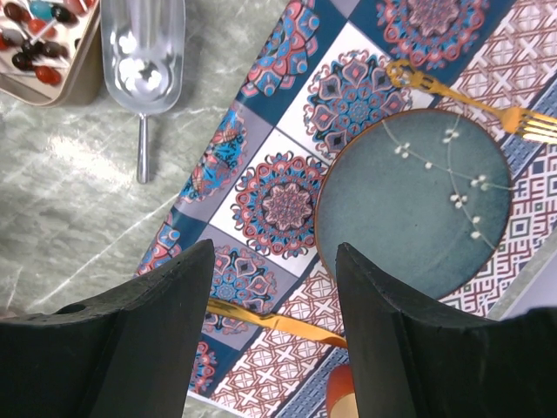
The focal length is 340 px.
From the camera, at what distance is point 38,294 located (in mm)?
349

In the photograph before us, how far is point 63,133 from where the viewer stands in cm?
30.8

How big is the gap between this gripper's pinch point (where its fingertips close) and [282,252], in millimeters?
218

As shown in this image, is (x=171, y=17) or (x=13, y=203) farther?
(x=13, y=203)

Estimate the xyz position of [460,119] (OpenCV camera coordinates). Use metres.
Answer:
(0.167, -0.084, 0.324)

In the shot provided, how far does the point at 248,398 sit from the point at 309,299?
0.505 feet

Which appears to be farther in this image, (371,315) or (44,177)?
(44,177)

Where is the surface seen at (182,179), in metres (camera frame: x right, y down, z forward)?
(-0.100, -0.027, 0.334)

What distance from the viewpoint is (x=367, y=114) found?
0.34 m

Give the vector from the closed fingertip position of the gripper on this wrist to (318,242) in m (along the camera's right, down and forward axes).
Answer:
(0.038, 0.016, 0.192)

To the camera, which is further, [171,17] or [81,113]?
[81,113]

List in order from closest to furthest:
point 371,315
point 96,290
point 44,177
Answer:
point 371,315, point 44,177, point 96,290

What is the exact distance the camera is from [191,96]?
1.027 ft

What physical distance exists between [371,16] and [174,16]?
0.17 m

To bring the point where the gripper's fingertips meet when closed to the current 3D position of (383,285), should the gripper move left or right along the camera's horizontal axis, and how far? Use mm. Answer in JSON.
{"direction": "right", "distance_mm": 32}

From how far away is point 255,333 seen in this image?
15.42 inches

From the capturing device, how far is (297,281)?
376 millimetres

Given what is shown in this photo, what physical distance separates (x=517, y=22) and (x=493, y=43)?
0.094 ft

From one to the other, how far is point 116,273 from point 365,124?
29.6cm

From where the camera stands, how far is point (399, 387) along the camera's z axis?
0.07 meters

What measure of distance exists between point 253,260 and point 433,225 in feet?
0.65

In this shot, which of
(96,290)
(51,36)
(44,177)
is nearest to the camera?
(51,36)

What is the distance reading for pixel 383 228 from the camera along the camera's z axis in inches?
14.37

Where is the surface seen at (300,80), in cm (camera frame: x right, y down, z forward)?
(1.4, -11.8, 31.8)

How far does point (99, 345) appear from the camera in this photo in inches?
2.41

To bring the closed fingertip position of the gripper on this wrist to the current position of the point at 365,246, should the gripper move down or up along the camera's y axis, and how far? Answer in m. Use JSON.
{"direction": "down", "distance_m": 0.024}

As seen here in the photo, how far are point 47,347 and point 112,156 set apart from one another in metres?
0.31
